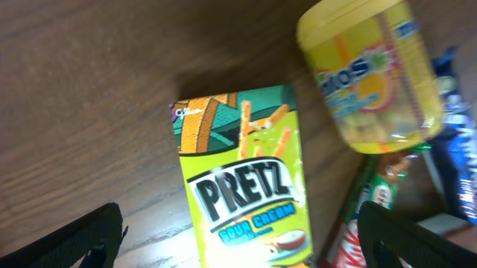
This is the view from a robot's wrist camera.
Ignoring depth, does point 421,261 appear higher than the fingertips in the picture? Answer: No.
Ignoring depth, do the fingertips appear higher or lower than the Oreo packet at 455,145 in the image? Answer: The fingertips are lower in the image.
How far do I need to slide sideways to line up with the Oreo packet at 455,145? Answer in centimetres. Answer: Roughly 15.3 centimetres to the right.
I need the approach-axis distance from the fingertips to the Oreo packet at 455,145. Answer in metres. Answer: It's 0.079 metres.
